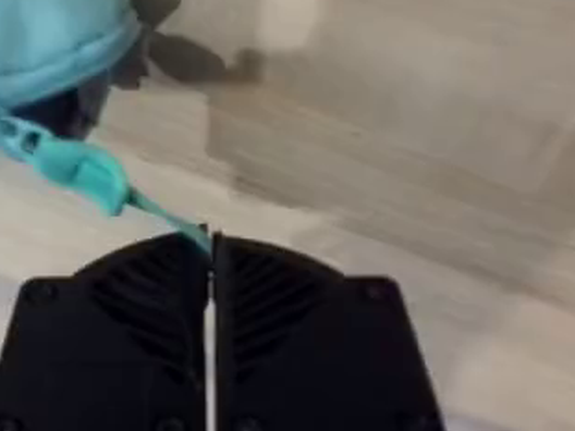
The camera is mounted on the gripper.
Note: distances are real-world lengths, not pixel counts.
Between the point at x=455, y=145 and the point at x=322, y=32, the distance is 2.8 inches.
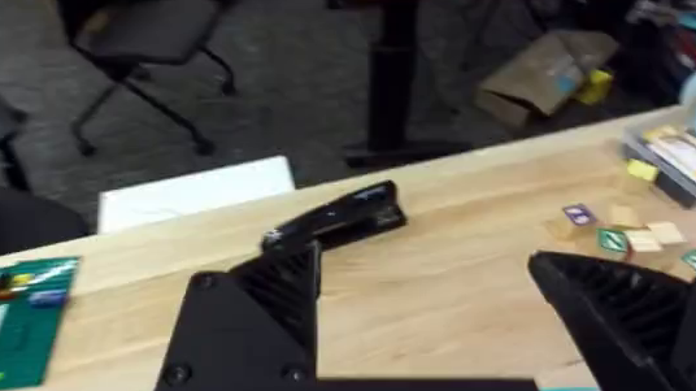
Between the point at x=159, y=82 and the point at x=203, y=264, the distance is 76.7 inches.
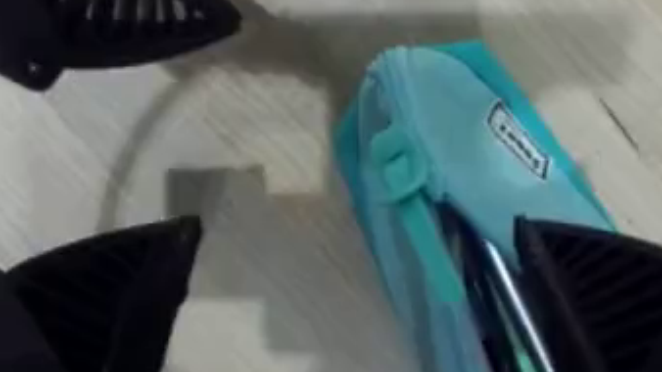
Between the point at x=506, y=194 and the point at x=310, y=300, the distance is 4.6 inches.
